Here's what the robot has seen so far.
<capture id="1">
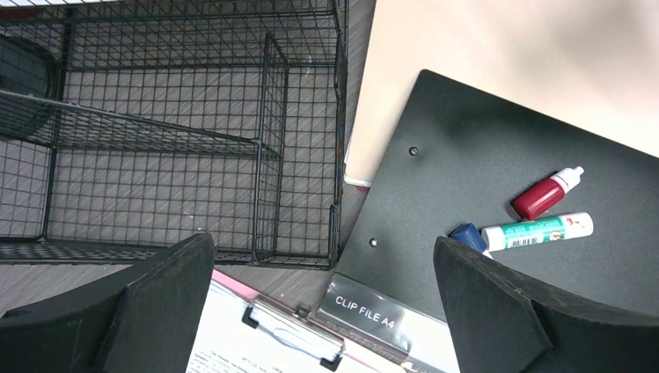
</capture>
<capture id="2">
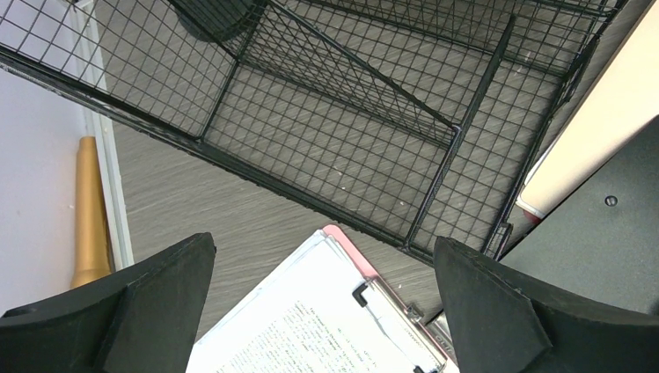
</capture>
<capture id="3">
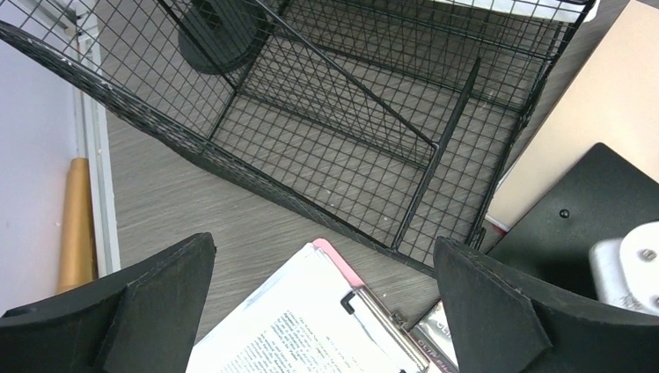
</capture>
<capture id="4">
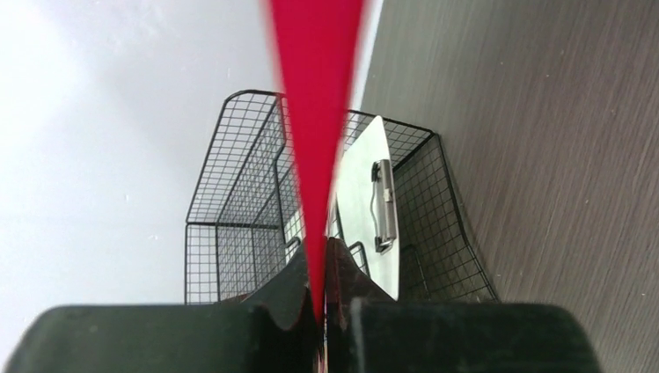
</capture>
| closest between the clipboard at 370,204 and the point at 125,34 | The clipboard at 370,204 |
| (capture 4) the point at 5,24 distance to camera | 45cm |
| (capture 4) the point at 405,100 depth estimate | 54cm |
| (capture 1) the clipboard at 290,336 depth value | 34cm |
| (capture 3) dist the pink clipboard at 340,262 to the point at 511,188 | 18cm |
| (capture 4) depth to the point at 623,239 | 28cm |
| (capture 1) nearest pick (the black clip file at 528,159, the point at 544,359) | The point at 544,359 |
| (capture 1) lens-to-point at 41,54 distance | 39cm |
